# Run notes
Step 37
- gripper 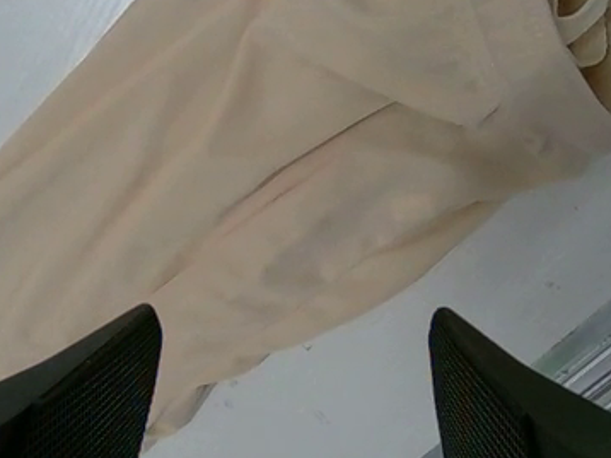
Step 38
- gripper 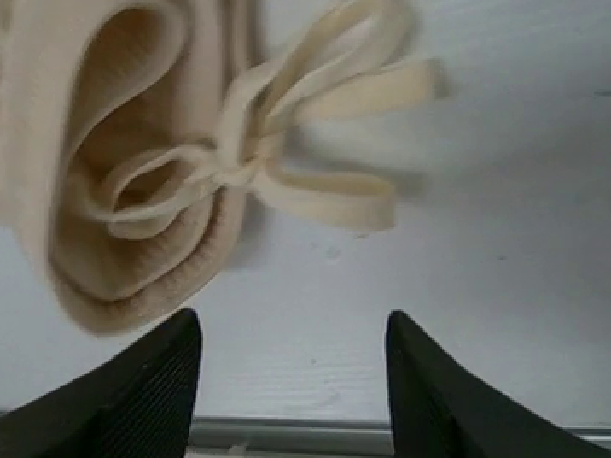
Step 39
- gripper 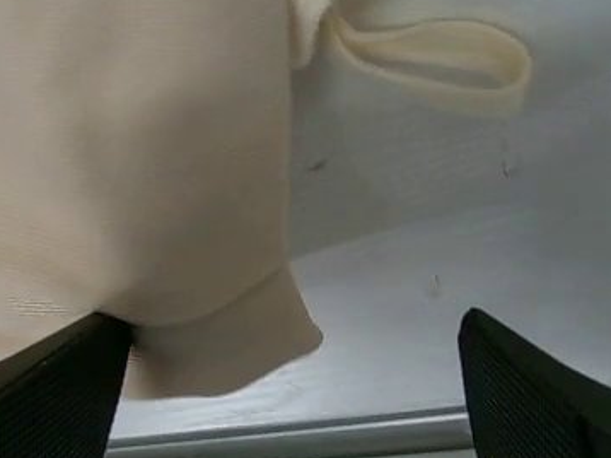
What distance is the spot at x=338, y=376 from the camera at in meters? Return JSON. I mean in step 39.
{"result_m": 0.236}
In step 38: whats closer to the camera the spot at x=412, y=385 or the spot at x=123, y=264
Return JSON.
{"result": "spot at x=412, y=385"}
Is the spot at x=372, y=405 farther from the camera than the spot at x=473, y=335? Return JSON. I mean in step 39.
{"result": true}
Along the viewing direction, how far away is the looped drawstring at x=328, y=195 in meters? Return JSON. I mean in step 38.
{"result_m": 0.211}
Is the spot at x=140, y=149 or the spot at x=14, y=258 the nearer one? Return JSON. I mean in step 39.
{"result": "spot at x=140, y=149"}
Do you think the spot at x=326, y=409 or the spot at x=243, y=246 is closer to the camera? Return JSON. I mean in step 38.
{"result": "spot at x=243, y=246"}
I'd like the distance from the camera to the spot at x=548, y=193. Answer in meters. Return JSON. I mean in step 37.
{"result_m": 0.299}
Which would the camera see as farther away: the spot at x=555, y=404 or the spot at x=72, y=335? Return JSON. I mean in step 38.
{"result": "spot at x=72, y=335"}
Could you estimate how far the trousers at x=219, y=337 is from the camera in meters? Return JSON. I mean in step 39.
{"result_m": 0.152}
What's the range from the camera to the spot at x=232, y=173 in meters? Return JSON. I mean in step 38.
{"result_m": 0.217}
